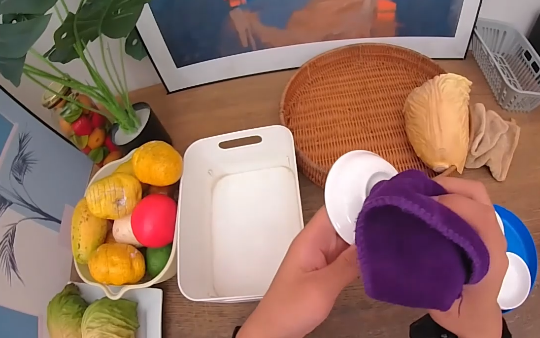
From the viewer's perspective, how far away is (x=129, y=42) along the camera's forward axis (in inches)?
23.85

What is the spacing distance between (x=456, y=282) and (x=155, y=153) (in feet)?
1.285

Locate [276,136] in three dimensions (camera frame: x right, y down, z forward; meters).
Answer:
(0.009, -0.049, 0.462)

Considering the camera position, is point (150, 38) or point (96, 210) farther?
point (150, 38)

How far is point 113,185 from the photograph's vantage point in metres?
0.392

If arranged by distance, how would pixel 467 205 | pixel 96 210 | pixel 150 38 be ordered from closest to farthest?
pixel 467 205 < pixel 96 210 < pixel 150 38

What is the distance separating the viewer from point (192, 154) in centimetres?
45.1

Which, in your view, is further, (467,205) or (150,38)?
(150,38)

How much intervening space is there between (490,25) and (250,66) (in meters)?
0.577

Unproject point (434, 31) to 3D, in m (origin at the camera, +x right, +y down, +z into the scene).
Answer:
(0.329, -0.301, 0.524)

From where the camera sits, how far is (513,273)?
312 mm

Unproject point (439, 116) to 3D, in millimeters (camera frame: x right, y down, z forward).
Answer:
(250, -84, 401)

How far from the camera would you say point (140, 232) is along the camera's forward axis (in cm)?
39.4

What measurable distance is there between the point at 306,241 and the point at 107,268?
313 millimetres

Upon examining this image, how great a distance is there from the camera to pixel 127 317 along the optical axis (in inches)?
14.86

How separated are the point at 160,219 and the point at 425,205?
0.344 m

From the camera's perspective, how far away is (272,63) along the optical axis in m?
0.613

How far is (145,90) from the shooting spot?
688 millimetres

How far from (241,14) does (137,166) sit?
33.4 cm

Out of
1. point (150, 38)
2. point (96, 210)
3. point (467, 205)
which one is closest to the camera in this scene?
point (467, 205)

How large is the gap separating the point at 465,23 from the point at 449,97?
255 mm

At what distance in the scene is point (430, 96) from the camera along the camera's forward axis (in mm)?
418
